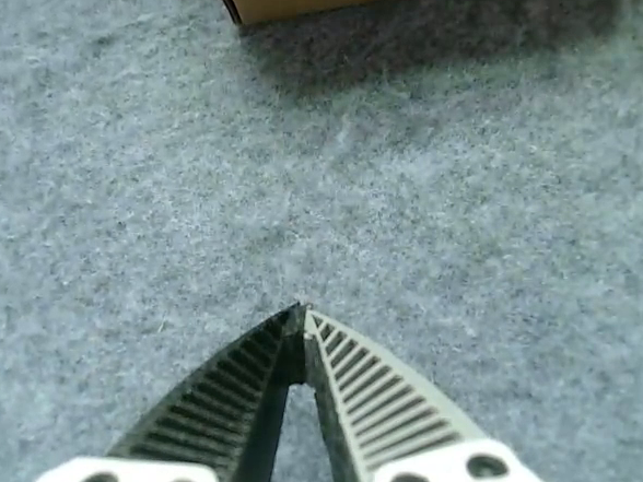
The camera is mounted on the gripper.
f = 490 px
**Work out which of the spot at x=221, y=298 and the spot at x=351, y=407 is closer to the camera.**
the spot at x=351, y=407

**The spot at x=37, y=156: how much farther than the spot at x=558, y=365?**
1.3 in

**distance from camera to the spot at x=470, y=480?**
2.7 in

